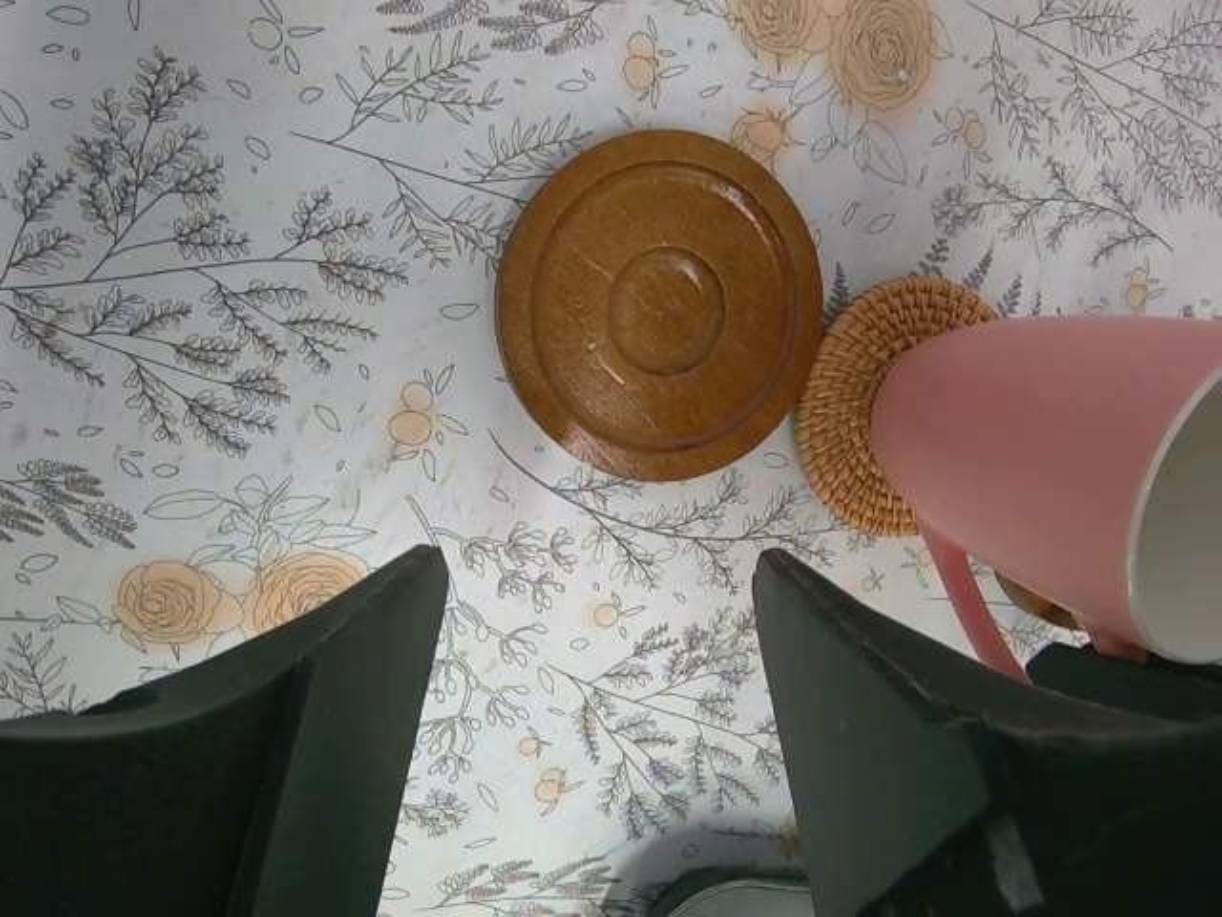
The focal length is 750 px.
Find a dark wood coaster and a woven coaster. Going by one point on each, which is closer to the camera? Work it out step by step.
Dark wood coaster: at (659, 291), depth ≈ 23.6 cm
Woven coaster: at (892, 316), depth ≈ 26.3 cm
Comparison: 23.6 < 26.3
Closer to the camera: dark wood coaster
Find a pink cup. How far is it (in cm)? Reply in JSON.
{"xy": [1051, 447], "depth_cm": 17.7}
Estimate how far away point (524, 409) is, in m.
0.234
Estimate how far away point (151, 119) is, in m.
0.193
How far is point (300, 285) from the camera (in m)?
0.212
